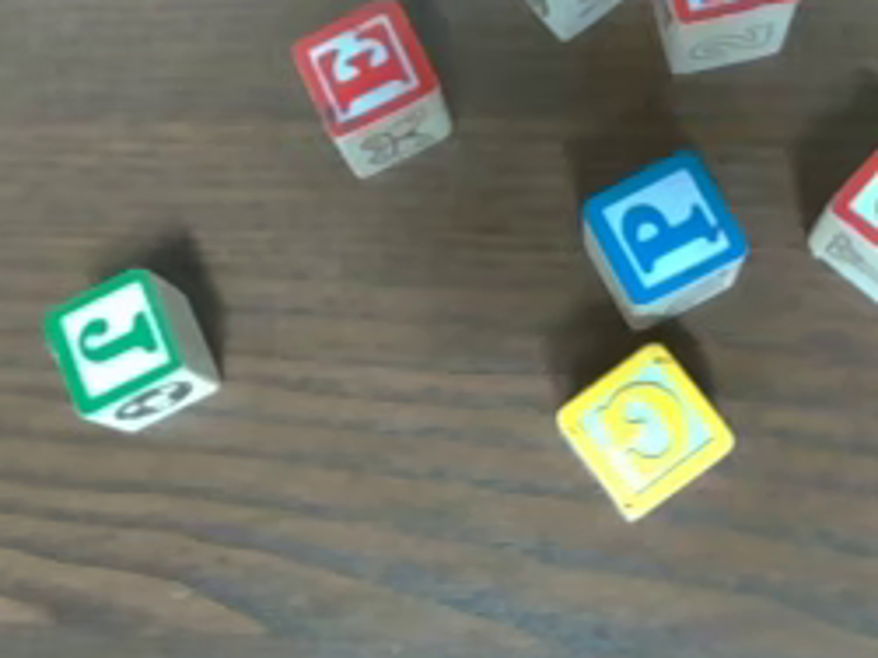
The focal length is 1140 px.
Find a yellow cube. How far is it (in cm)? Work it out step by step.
Location: (645, 425)
Opposite edges: (591, 470), (700, 388)
Apparent span = √((700 - 591)² + (470 - 388)²) = 136 px
True span ≈ 3.1 cm
Distance = focal length × true span / apparent span = 1140 × 3.1 / 136 = 26.0 cm
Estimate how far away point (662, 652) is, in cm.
27.8
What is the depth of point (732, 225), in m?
0.265
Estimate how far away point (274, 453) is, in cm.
30.4
